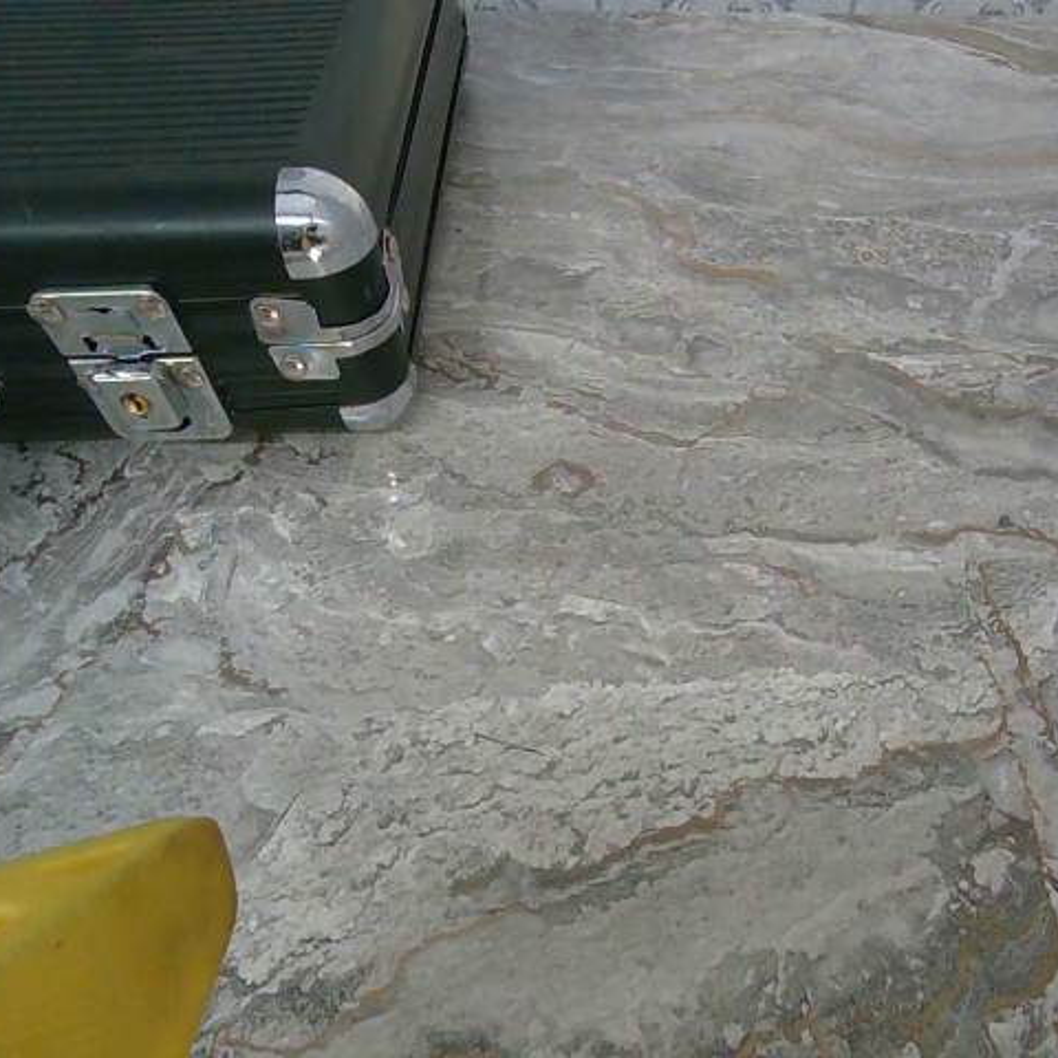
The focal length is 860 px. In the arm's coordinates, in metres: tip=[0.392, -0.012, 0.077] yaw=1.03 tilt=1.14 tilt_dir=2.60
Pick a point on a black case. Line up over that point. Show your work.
Black case: pixel (188, 188)
Where the gripper would land: (653, 985)
Error right in the picture ~ -0.087 m
Error up in the picture ~ 0.124 m
Picture right, in the arm's axes = (cos(yaw), sin(yaw)) = (cos(1.03), sin(1.03)) = (0.515, 0.857)
Picture up, in the arm's axes = (-sin(yaw), cos(yaw)) = (-0.857, 0.515)
Move = error right * picture right + error up * picture up = -0.087 * (0.515, 0.857) + 0.124 * (-0.857, 0.515) = (-0.151, -0.011) m
Goal = tip + move = (0.392, -0.012) + (-0.151, -0.011) = (0.241, -0.023) m
Length of the move = sqrt((-0.151)**2 + (-0.011)**2) = 0.151 m
Lined up to begin with (within 0.02 m)? 0.151 >= 0.02, so no
